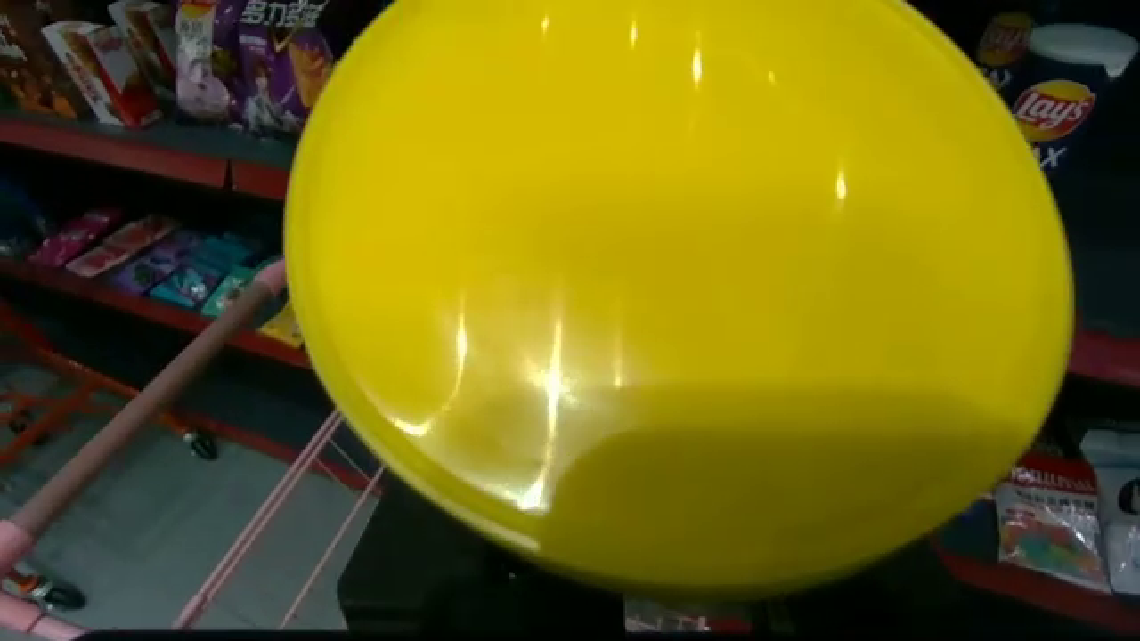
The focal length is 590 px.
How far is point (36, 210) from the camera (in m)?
1.467
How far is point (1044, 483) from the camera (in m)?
0.805
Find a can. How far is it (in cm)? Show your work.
Pixel: (1078, 56)
Endpoints: (1023, 62), (1093, 108)
Apparent span = √((1093 − 1023)² + (108 − 62)²) = 84 px
Actual span ≈ 6.2 cm
Distance = focal length × actual span / apparent span = 590 × 6.2 / 84 = 43.5 cm
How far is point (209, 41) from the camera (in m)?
0.868
